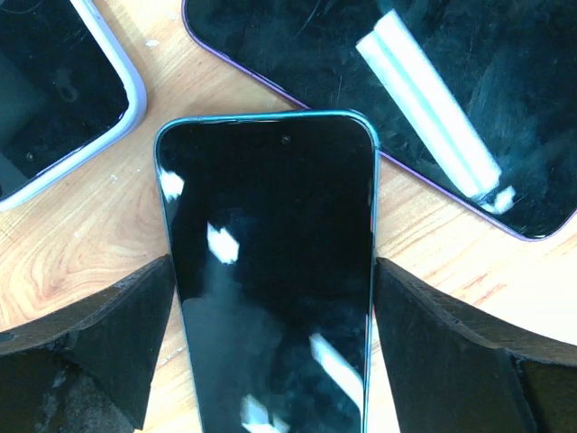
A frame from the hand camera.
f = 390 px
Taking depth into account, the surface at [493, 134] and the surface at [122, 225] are 13.4 centimetres apart.
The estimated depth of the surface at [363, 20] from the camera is 11.9 centimetres.
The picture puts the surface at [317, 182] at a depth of 12.6 centimetres.
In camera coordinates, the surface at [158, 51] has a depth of 12.7 centimetres.
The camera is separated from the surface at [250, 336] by 14.7 centimetres.
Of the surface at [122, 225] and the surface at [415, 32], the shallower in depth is the surface at [415, 32].
